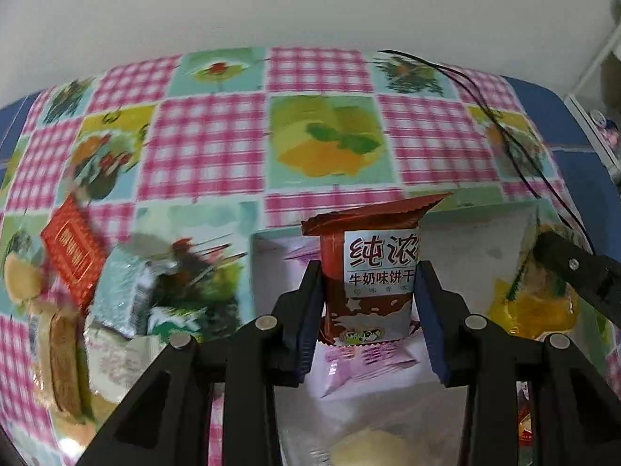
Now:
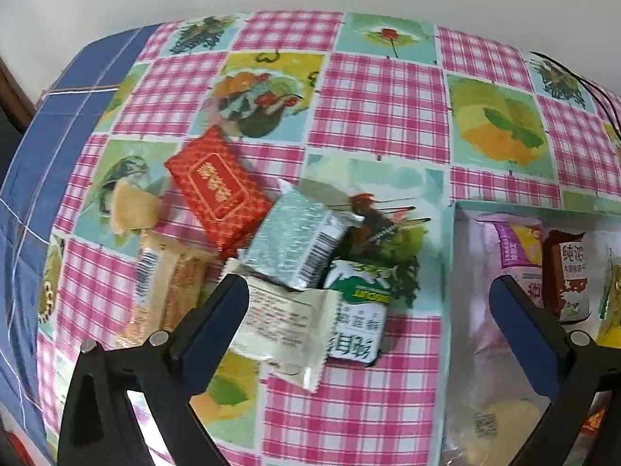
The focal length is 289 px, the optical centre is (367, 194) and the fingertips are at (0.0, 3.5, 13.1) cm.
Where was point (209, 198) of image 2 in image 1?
[69, 263]
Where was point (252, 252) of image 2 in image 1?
[95, 308]
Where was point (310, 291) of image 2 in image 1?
[137, 338]
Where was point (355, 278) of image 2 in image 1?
[168, 323]
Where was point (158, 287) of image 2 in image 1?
[42, 346]
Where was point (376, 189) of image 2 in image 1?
[194, 232]
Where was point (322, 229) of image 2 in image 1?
[138, 280]
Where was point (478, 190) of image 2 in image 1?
[297, 213]
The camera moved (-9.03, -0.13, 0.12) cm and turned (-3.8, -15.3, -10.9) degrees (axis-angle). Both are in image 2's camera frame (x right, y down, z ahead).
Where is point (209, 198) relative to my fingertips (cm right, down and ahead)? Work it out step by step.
Match in image 1: (69, 263)
Lens distortion: too large to triangulate
Depth ≈ 20.1 cm
Right of the camera ≈ -12.3 cm
Down from the camera ≈ 0.3 cm
Offset = (right, down, depth) - fingertips = (-12.3, 0.3, 20.1) - (0.0, 3.5, 13.1) = (-12.3, -3.2, 7.0) cm
Is that point where the fingertips would close? no
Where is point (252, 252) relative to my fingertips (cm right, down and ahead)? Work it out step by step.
Match in image 1: (95, 308)
Lens distortion: too large to triangulate
Depth ≈ 17.5 cm
Right of the camera ≈ -7.5 cm
Down from the camera ≈ 3.8 cm
Offset = (right, down, depth) - fingertips = (-7.5, 3.8, 17.5) - (0.0, 3.5, 13.1) = (-7.5, 0.3, 4.4) cm
Is that point where the fingertips would close? no
